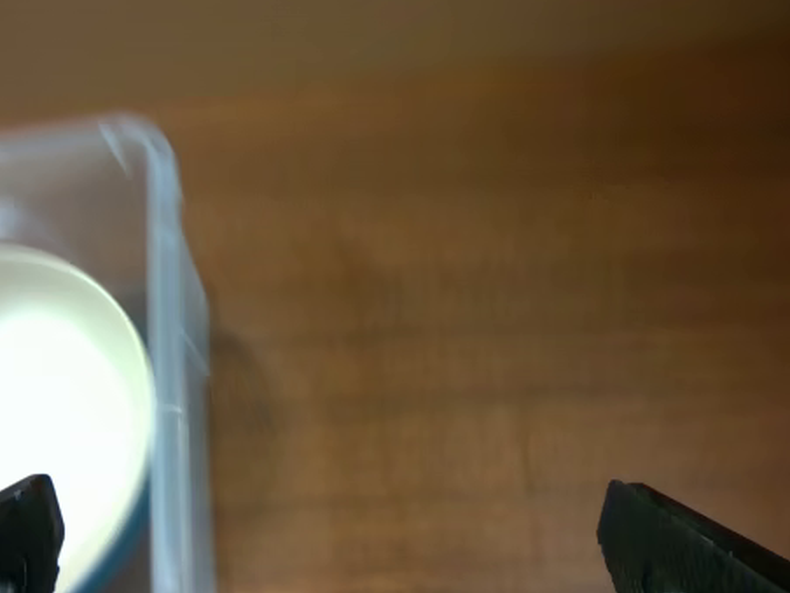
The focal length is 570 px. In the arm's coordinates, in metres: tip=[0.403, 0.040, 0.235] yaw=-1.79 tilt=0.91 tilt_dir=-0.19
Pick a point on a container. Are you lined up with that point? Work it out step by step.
Container: at (63, 191)
Where the gripper would land if it went straight down: (357, 564)
Gap right in the picture ≈ -0.156 m
Gap up in the picture ≈ 0.174 m
Picture right, in the arm's axes = (cos(yaw), sin(yaw)) = (cos(-1.79), sin(-1.79)) = (-0.217, -0.976)
Picture up, in the arm's axes = (-sin(yaw), cos(yaw)) = (0.976, -0.217)
Move = gap right × picture right + gap up × picture up = -0.156 × (-0.217, -0.976) + 0.174 × (0.976, -0.217) = (0.204, 0.114) m
New position = tip + move = (0.403, 0.040) + (0.204, 0.114) = (0.607, 0.154) m
Length of the move = √(0.204² + 0.114²) = 0.234 m
Lined up (within 0.02 m)? 0.234 ≥ 0.02, so no
